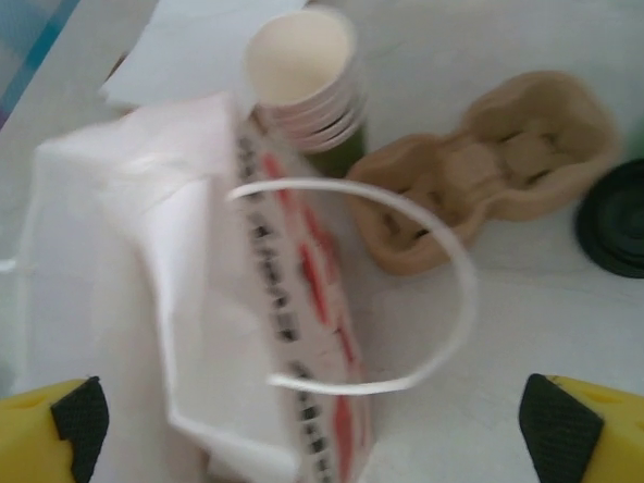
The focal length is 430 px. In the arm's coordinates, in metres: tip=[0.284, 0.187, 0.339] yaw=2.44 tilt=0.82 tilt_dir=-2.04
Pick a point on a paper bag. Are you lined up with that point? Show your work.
Paper bag: pixel (127, 249)
Going straight down, the gripper lands at: (394, 388)
Error right in the image: about -0.161 m
Error up in the image: about 0.091 m
Image right, in the arm's axes = (cos(yaw), sin(yaw)) = (cos(2.44), sin(2.44)) = (-0.764, 0.645)
Image up, in the arm's axes = (-sin(yaw), cos(yaw)) = (-0.645, -0.764)
Move = error right * image right + error up * image up = -0.161 * (-0.764, 0.645) + 0.091 * (-0.645, -0.764) = (0.064, -0.173) m
Target = tip + move = (0.284, 0.187) + (0.064, -0.173) = (0.348, 0.014) m
Distance to move = sqrt(0.064^2 + (-0.173)^2) = 0.184 m
Lined up (within 0.02 m)? 0.184 >= 0.02, so no
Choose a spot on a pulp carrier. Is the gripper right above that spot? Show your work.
Pulp carrier: pixel (485, 166)
Going straight down, the gripper lands at: (394, 388)
Error right in the image: about 0.089 m
Error up in the image: about 0.168 m
Image right, in the arm's axes = (cos(yaw), sin(yaw)) = (cos(2.44), sin(2.44)) = (-0.764, 0.645)
Image up, in the arm's axes = (-sin(yaw), cos(yaw)) = (-0.645, -0.764)
Move = error right * image right + error up * image up = 0.089 * (-0.764, 0.645) + 0.168 * (-0.645, -0.764) = (-0.176, -0.071) m
Target = tip + move = (0.284, 0.187) + (-0.176, -0.071) = (0.108, 0.116) m
Distance to move = sqrt((-0.176)^2 + (-0.071)^2) = 0.190 m
Lined up (within 0.02 m)? 0.190 >= 0.02, so no
